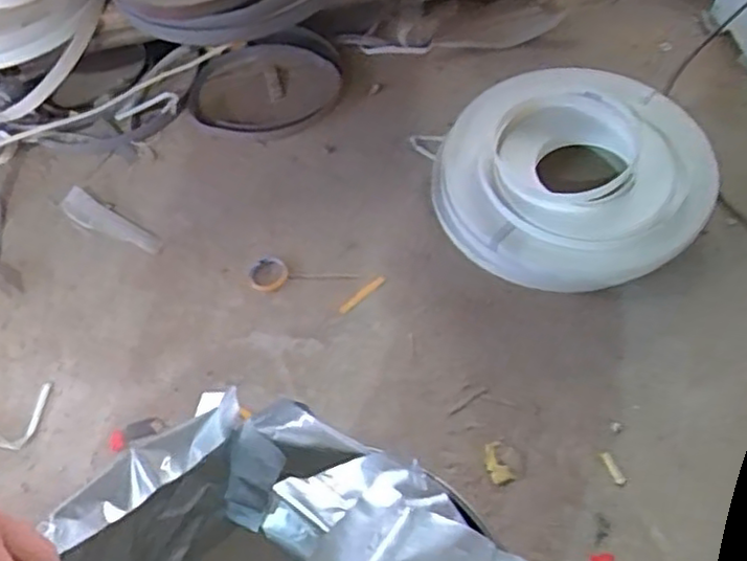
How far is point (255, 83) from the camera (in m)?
1.21
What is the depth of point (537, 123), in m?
1.02
